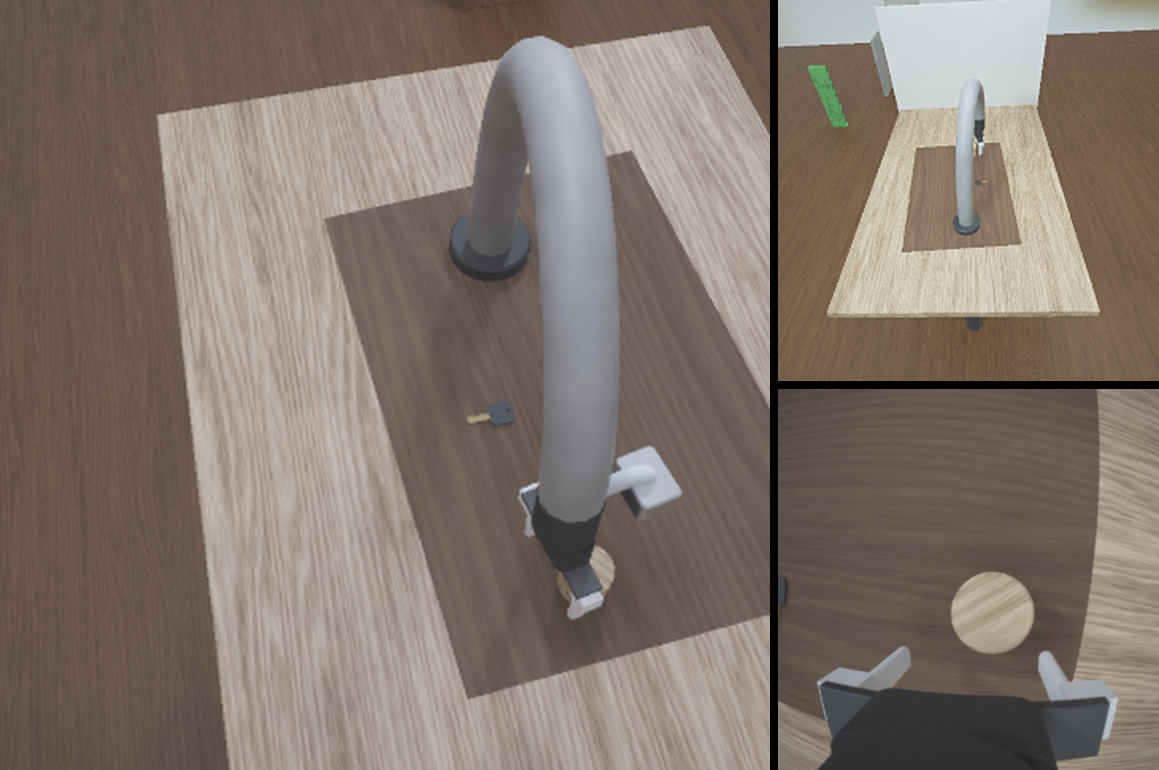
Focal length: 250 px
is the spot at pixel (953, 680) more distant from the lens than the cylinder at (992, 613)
Yep
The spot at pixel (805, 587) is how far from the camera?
About 182 mm
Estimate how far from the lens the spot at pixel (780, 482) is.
About 181 mm
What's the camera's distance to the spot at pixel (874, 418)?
About 175 mm
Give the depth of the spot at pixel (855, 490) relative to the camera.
About 177 mm
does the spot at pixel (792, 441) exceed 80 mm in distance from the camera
Yep
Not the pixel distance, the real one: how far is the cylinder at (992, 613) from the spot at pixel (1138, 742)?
About 209 mm
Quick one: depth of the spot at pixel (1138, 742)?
About 172 mm
